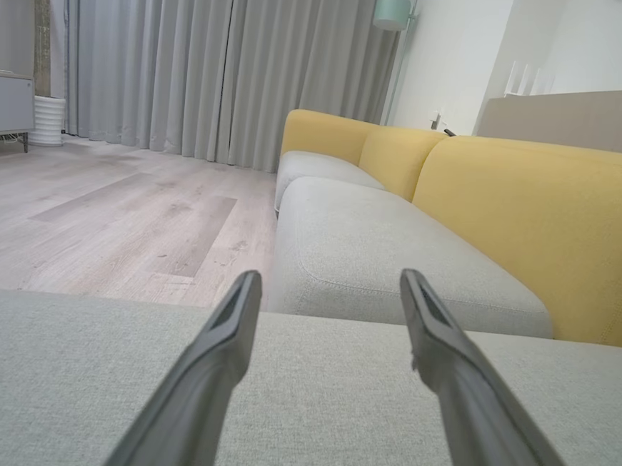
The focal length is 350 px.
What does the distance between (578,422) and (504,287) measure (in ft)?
1.486

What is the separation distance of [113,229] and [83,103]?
2.506m

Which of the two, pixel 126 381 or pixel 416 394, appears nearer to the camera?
pixel 126 381

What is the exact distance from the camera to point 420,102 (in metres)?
2.558

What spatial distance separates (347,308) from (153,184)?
2038mm

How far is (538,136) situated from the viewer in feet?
4.370

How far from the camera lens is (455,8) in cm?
223.9

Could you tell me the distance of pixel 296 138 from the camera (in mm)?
2931

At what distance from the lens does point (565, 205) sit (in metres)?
0.764

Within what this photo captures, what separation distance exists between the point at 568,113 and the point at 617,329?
0.904 meters

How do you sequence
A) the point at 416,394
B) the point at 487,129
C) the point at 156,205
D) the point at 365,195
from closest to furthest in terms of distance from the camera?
the point at 416,394 < the point at 365,195 < the point at 487,129 < the point at 156,205

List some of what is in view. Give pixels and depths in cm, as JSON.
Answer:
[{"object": "curtains", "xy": [213, 66], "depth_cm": 331.8}]

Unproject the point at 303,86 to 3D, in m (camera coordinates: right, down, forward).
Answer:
(-0.065, -1.405, 3.440)

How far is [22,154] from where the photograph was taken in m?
2.357

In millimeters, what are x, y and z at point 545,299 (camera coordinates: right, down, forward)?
(531, 150, 752)

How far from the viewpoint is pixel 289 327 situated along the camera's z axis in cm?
38.6

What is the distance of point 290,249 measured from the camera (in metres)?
0.773

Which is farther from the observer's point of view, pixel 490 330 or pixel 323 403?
pixel 490 330
